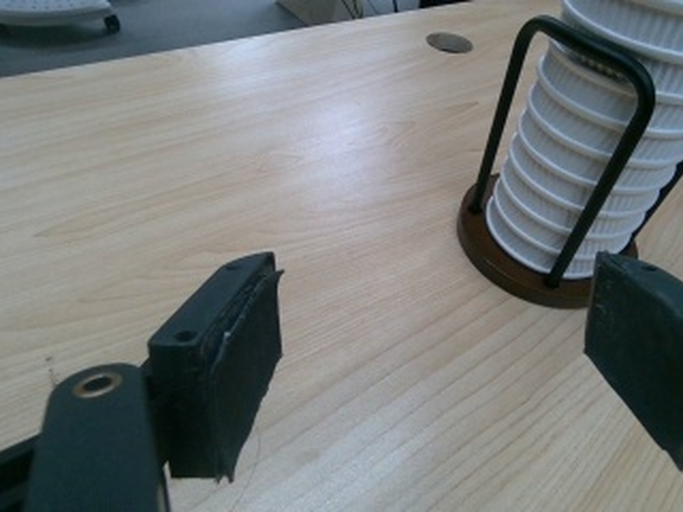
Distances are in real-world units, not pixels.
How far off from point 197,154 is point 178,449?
0.27 meters

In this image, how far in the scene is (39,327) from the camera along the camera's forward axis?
8.71 inches

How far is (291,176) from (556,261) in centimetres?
17.0

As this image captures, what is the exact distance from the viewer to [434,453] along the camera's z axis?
18.7 centimetres

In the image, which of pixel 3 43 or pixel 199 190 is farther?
pixel 3 43

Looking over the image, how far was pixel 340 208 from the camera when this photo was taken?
285mm

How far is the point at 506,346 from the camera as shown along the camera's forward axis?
223mm

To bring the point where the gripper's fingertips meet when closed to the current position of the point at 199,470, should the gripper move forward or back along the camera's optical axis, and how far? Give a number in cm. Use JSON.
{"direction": "back", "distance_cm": 4.1}

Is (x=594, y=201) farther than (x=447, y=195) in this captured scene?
No

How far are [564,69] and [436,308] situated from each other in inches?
4.93

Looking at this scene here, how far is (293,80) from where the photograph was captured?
1.280 feet

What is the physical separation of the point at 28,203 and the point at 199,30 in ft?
5.66

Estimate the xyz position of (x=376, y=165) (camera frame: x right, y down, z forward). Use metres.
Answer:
(0.025, -0.062, 0.318)

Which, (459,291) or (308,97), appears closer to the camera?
(459,291)

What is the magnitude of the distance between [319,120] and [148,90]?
133mm

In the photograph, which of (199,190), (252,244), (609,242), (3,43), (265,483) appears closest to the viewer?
(265,483)

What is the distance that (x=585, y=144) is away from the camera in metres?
0.19

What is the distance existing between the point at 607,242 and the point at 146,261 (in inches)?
9.30

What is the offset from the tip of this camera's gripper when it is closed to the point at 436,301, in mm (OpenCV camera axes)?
(30, 17, 127)

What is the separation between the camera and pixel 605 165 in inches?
7.43

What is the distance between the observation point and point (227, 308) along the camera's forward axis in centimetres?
7.6

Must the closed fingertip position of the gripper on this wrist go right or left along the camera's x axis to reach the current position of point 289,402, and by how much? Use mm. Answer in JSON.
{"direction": "left", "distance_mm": 42}

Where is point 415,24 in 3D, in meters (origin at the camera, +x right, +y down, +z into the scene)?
(0.080, -0.250, 0.492)

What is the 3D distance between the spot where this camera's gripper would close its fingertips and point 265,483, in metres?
0.11

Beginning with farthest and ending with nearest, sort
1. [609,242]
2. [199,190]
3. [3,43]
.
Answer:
1. [3,43]
2. [199,190]
3. [609,242]

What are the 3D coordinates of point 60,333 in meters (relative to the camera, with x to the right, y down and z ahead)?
(-0.125, 0.035, 0.219)

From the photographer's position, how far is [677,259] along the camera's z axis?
27.1 centimetres
